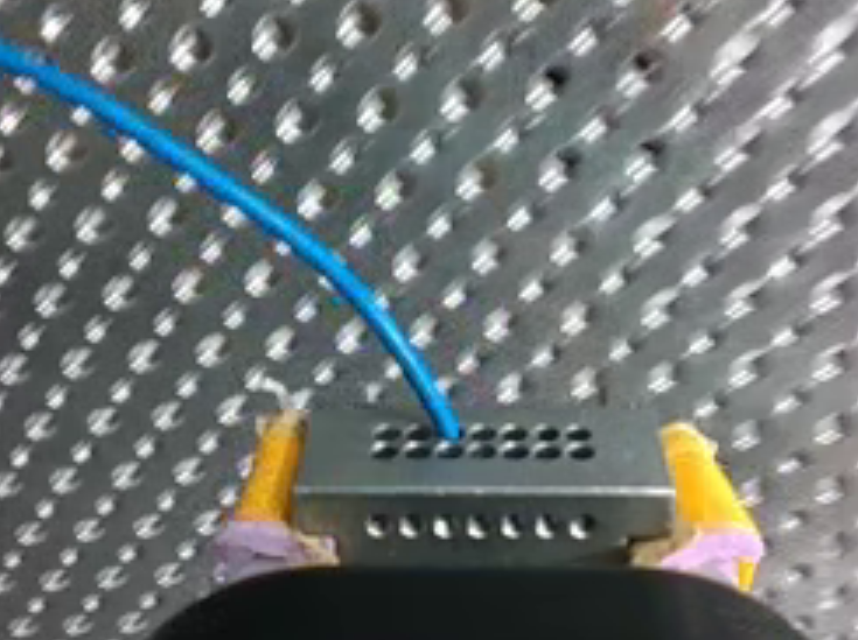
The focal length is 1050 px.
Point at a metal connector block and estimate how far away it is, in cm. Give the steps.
Location: (541, 491)
Edges: (295, 486), (670, 491)
Size in pixels = √((670 - 295)² + (491 - 486)²) = 375 px
Actual size ≈ 4.0 cm
Distance from the camera = focal length × actual size / size in pixels = 1050 × 4.0 / 375 = 11.2 cm
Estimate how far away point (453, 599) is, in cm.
8.5
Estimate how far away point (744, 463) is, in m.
0.282
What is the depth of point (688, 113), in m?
0.234
